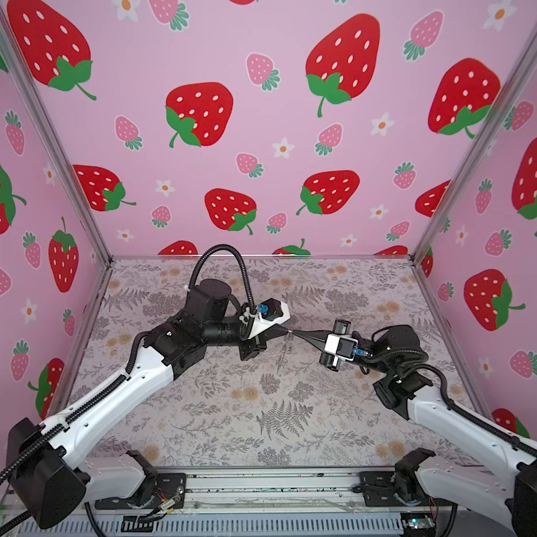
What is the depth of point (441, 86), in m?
0.825
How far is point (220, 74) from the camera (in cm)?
81.4
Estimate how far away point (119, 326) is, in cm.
105.6
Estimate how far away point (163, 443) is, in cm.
83.0
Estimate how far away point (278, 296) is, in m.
1.139
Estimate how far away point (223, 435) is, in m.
0.841
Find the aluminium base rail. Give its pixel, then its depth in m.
(236, 492), 0.767 m
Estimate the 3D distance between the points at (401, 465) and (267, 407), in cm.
33.7
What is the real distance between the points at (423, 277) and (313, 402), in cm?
69.8
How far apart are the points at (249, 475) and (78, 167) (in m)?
0.982
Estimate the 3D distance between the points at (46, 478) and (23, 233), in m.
0.655
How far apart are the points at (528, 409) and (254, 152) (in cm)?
91.7
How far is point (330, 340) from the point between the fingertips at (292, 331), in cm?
11.3
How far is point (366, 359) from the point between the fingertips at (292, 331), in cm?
16.3
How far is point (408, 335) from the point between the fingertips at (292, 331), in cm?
21.4
